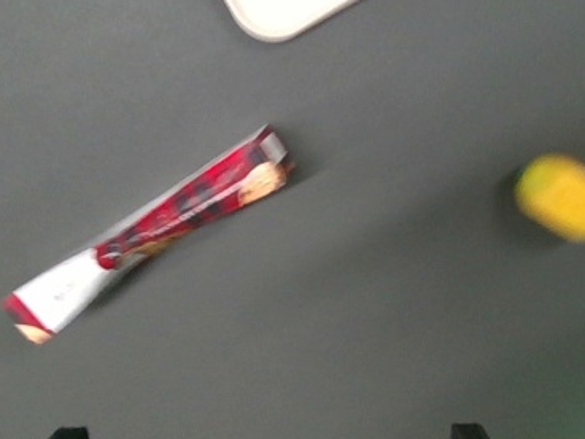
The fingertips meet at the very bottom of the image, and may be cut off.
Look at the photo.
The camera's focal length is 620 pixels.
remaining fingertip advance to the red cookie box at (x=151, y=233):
29.6cm
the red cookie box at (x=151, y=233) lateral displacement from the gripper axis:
left 10.4cm
